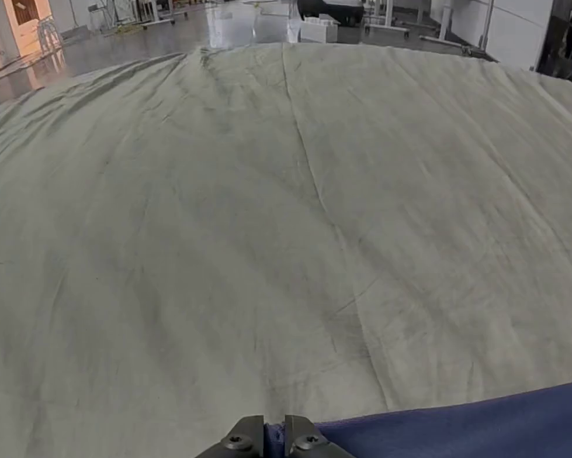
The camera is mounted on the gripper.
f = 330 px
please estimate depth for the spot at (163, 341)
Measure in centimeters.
It's roughly 18.3 cm from the lens.
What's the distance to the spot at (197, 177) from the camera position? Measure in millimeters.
Close to 306 mm.
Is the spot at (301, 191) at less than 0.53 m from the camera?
yes
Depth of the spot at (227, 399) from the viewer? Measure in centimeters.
Maybe 15.9 cm.
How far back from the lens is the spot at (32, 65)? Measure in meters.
3.825 m from the camera.
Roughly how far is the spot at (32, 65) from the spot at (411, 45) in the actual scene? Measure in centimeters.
That's roughly 522.2 cm.
